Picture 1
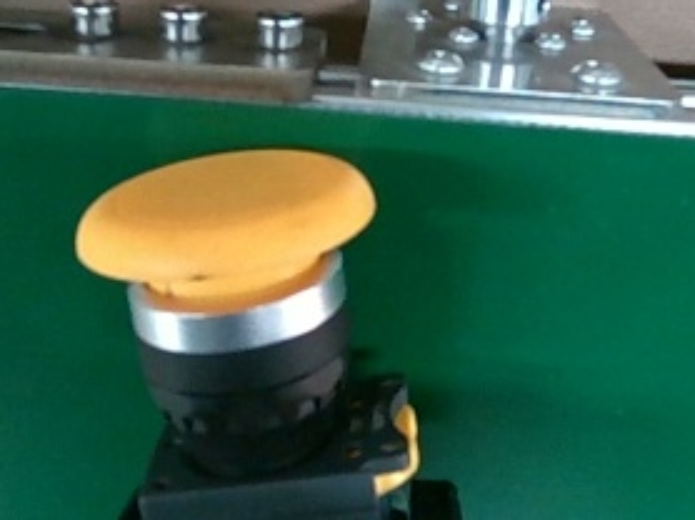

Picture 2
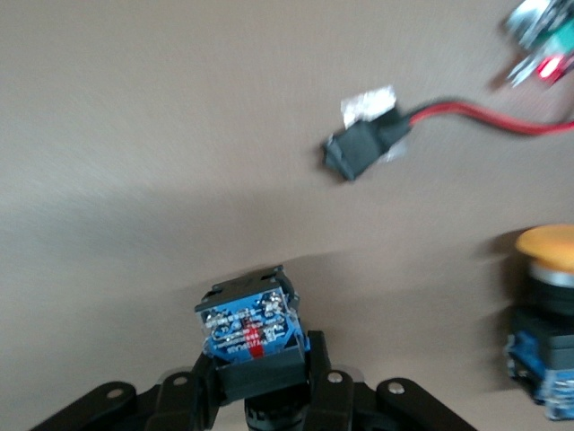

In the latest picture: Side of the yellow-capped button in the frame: right.
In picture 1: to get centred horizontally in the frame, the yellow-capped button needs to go right.
